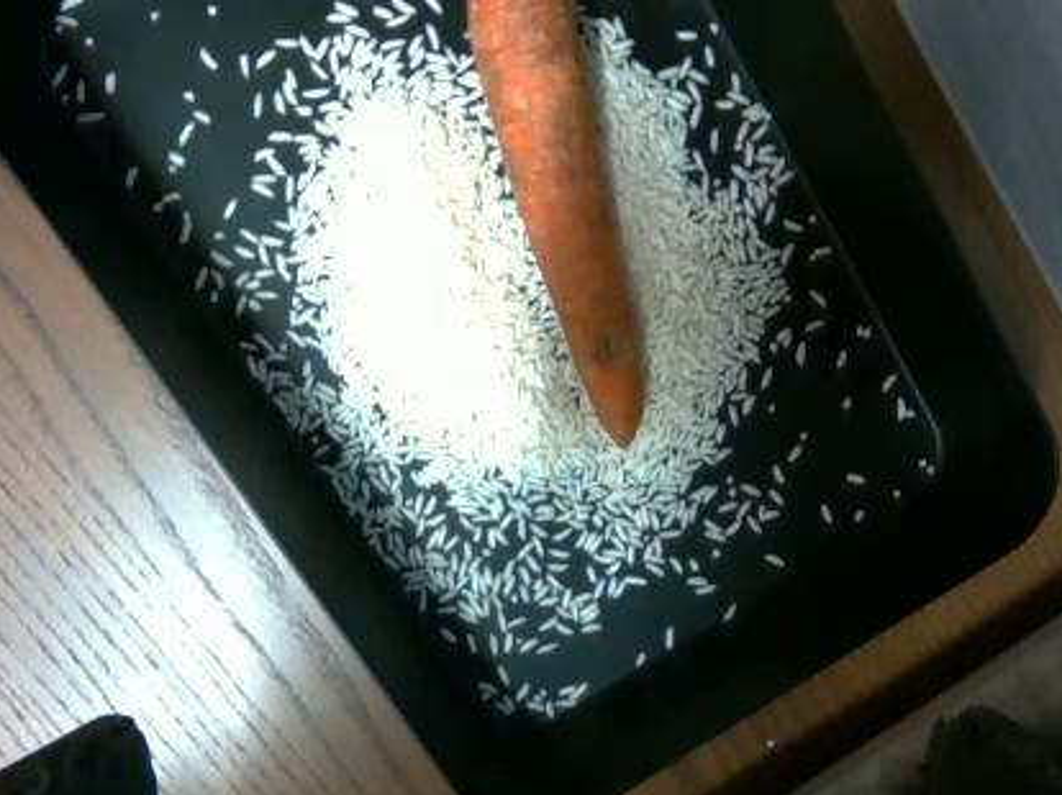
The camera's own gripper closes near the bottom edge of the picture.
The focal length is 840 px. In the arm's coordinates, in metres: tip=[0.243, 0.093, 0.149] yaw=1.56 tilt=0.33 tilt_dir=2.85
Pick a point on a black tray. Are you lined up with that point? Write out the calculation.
Black tray: at (534, 770)
Going straight down, the gripper lands at: (485, 500)
Offset right in the picture ≈ 0.014 m
Offset up in the picture ≈ -0.081 m
Picture right, in the arm's axes = (cos(yaw), sin(yaw)) = (cos(1.56), sin(1.56)) = (0.011, 1.000)
Picture up, in the arm's axes = (-sin(yaw), cos(yaw)) = (-1.000, 0.011)
Move = offset right × picture right + offset up × picture up = 0.014 × (0.011, 1.000) + (-0.081) × (-1.000, 0.011) = (0.081, 0.013) m
Target = tip + move = (0.243, 0.093) + (0.081, 0.013) = (0.324, 0.106) m
Distance to move = √(0.081² + 0.013²) = 0.082 m
Lined up (within 0.02 m)? 0.082 ≥ 0.02, so no
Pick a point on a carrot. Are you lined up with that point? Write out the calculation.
Carrot: at (586, 260)
Going straight down, the gripper lands at: (485, 500)
Offset right in the picture ≈ 0.026 m
Offset up in the picture ≈ 0.068 m
Picture right, in the arm's axes = (cos(yaw), sin(yaw)) = (cos(1.56), sin(1.56)) = (0.011, 1.000)
Picture up, in the arm's axes = (-sin(yaw), cos(yaw)) = (-1.000, 0.011)
Move = offset right × picture right + offset up × picture up = 0.026 × (0.011, 1.000) + 0.068 × (-1.000, 0.011) = (-0.068, 0.027) m
Target = tip + move = (0.243, 0.093) + (-0.068, 0.027) = (0.175, 0.120) m
Distance to move = √((-0.068)² + 0.027²) = 0.073 m
Lined up (within 0.02 m)? 0.073 ≥ 0.02, so no
